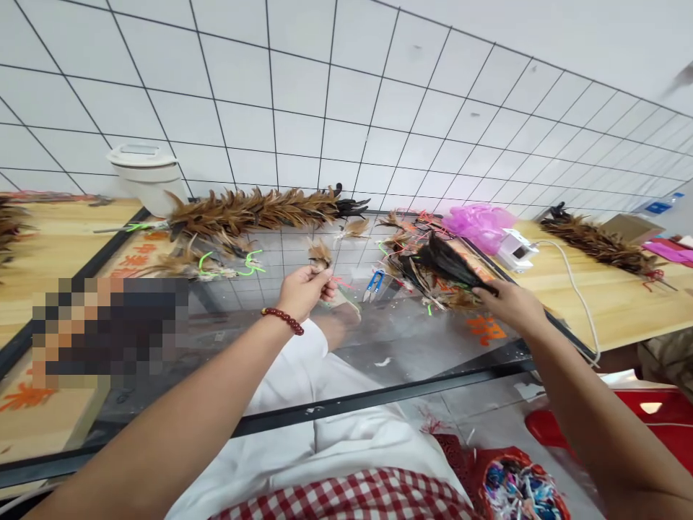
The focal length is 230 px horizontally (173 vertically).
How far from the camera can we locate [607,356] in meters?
0.826

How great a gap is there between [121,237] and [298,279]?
36.6 cm

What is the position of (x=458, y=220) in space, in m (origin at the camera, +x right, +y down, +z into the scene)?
(0.325, -0.150, 0.645)

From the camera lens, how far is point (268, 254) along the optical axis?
0.844 metres

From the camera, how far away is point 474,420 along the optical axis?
88.7 centimetres

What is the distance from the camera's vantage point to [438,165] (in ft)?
2.002

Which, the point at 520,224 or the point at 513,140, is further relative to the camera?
the point at 520,224

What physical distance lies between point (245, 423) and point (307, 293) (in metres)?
0.187

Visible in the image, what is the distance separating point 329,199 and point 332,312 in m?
0.508

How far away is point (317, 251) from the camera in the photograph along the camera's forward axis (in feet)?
1.213

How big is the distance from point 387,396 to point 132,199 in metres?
0.718

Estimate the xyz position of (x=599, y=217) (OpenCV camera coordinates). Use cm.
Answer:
(120.2, -26.7, 100.5)

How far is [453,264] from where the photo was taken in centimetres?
41.1

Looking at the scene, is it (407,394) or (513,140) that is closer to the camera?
(407,394)

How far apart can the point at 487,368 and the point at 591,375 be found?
0.117 m

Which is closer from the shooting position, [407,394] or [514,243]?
[407,394]

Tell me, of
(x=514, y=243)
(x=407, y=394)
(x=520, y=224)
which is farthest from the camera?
(x=520, y=224)

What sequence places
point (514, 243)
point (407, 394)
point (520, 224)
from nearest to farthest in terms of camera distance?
point (407, 394) → point (514, 243) → point (520, 224)

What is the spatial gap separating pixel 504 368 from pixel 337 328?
0.579 m

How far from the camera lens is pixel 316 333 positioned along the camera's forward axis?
465 mm

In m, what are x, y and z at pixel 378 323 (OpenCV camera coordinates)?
(0.172, 0.456, 1.214)

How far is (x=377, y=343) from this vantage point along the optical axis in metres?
1.142

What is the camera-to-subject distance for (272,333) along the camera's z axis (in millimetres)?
277
